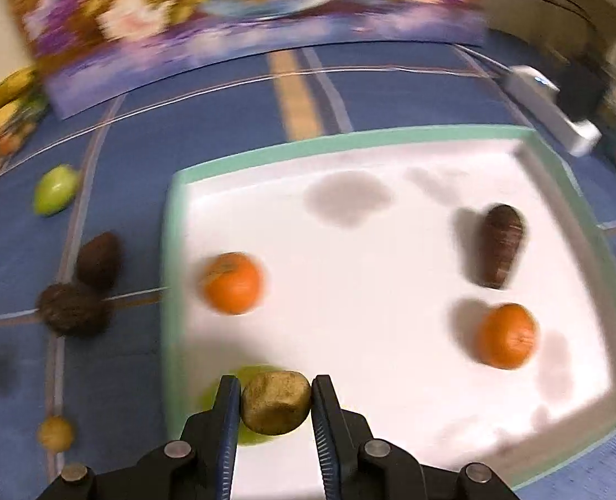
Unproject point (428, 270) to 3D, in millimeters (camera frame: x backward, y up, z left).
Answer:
(-200, -11, -75)

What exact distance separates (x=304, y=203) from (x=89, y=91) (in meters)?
0.346

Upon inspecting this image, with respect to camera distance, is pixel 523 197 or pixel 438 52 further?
pixel 438 52

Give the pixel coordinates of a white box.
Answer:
[550, 107]

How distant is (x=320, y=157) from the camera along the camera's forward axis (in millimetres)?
237

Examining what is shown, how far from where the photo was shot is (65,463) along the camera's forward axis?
0.144m

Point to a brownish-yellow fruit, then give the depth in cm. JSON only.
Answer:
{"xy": [275, 402], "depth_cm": 10.2}

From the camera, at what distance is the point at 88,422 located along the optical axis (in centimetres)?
16.0

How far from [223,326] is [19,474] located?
0.199 metres

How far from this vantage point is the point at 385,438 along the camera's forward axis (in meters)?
0.152

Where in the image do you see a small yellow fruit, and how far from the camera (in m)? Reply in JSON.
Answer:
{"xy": [55, 434], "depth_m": 0.140}

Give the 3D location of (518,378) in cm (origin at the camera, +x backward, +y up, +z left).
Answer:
(-16.1, -6.9, -12.7)

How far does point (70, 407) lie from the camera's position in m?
0.165

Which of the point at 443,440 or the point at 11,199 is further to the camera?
the point at 11,199

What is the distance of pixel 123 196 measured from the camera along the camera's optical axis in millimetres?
254

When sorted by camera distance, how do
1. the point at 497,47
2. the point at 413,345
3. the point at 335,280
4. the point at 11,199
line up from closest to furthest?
the point at 413,345 → the point at 335,280 → the point at 11,199 → the point at 497,47

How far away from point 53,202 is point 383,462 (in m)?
0.319

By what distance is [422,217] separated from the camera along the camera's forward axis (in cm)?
22.0

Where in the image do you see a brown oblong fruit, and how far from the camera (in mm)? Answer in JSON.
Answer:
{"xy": [502, 245], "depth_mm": 179}

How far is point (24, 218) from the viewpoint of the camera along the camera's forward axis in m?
0.259

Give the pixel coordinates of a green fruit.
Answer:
(252,436)

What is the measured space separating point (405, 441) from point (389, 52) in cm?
39.3
